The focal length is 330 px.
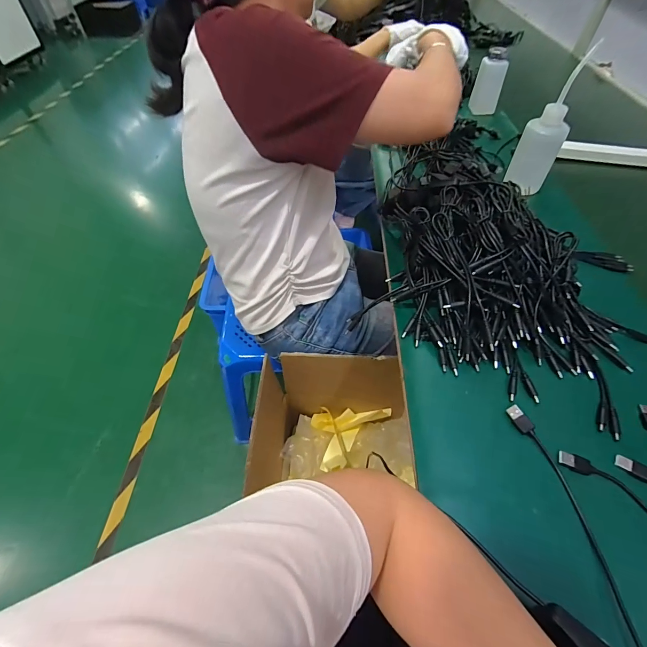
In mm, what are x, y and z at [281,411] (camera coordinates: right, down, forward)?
(-100, 208, 783)

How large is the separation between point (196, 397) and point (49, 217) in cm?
152.8

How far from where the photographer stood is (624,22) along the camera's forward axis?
101.8cm

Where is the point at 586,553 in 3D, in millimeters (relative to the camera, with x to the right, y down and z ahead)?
(226, 198, 286)

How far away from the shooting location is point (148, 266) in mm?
2294

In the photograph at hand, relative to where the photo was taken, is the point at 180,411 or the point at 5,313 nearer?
the point at 180,411

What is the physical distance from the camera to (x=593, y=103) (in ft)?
3.664

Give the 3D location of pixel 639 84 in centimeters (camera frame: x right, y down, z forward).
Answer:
(101.2, -76.7, 106.9)

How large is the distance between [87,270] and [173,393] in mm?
1349

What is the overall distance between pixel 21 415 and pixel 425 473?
2186 millimetres

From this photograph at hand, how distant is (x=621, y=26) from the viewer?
1021mm

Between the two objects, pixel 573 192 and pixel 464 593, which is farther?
pixel 573 192

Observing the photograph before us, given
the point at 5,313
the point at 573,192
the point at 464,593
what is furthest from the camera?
the point at 5,313

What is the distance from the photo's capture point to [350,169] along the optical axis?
1.161 meters

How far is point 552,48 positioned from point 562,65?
7.8 cm

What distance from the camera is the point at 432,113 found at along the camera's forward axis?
40.0 cm

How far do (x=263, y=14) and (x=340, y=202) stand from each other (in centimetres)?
93.5

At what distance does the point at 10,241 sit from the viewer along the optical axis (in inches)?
65.51

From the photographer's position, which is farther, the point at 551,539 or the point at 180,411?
the point at 180,411

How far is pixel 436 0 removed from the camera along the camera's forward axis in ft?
4.035

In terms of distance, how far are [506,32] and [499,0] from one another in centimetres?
15.5

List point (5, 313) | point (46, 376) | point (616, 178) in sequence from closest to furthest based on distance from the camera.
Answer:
point (616, 178) < point (5, 313) < point (46, 376)

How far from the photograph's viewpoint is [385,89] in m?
0.390
